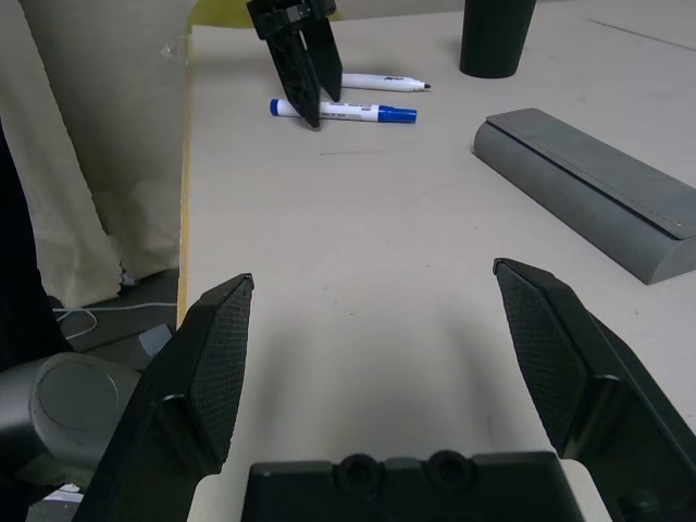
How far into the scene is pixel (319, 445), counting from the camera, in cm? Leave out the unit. 15.0
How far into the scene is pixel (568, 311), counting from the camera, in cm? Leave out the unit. 9.4
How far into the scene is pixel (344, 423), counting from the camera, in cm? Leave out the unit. 15.6
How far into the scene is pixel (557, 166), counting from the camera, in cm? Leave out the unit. 24.7
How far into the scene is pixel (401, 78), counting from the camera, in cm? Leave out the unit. 41.1
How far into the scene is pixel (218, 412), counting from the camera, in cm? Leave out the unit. 9.3
